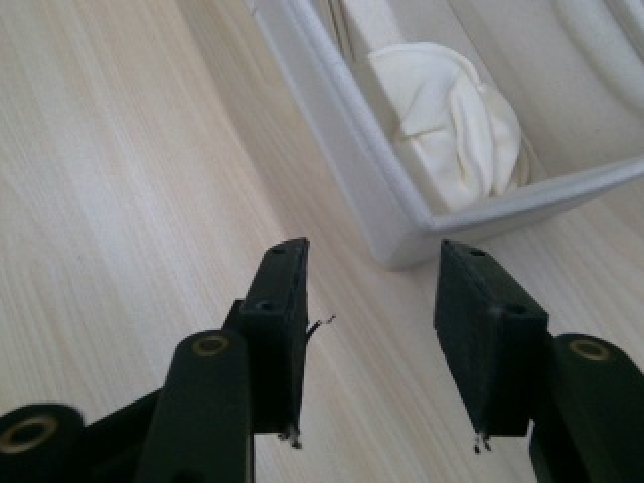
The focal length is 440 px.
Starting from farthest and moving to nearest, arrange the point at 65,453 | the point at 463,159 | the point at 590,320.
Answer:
the point at 590,320, the point at 463,159, the point at 65,453

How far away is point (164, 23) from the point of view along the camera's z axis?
26.0cm

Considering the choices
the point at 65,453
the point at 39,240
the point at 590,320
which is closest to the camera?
the point at 65,453

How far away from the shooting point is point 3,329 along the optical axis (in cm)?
23.5

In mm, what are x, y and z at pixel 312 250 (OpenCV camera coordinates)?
(-5, 5, 234)

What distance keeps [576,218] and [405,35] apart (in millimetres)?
137

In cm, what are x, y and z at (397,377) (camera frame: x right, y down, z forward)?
(3.9, 6.9, 22.2)

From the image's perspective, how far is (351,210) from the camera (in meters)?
0.235

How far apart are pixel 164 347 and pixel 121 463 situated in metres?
0.179

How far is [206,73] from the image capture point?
0.253m

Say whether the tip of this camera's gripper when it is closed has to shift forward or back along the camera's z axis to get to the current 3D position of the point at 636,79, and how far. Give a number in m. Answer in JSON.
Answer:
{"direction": "forward", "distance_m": 0.035}

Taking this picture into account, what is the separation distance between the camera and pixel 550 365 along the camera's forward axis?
67 mm

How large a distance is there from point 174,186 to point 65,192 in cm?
6.2

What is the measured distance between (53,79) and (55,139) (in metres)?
0.038

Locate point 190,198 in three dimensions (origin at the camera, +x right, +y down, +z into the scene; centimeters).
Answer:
(-7.2, -2.4, 24.2)

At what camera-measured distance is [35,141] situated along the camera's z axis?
0.251 m

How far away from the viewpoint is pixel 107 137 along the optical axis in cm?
25.0

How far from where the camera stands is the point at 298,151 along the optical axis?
0.797 ft

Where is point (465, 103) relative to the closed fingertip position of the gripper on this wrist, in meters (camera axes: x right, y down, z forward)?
(0.052, -0.067, 0.078)

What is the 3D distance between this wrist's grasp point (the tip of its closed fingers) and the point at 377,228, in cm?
8.2

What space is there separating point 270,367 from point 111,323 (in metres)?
0.190

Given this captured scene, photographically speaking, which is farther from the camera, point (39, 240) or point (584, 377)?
point (39, 240)

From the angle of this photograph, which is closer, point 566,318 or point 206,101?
point 566,318

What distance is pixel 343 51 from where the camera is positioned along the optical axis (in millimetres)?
246

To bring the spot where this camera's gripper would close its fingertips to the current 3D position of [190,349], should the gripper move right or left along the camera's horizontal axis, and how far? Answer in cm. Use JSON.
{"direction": "left", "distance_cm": 3.1}

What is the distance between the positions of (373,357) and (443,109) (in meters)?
0.124

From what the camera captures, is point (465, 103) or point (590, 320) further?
point (590, 320)
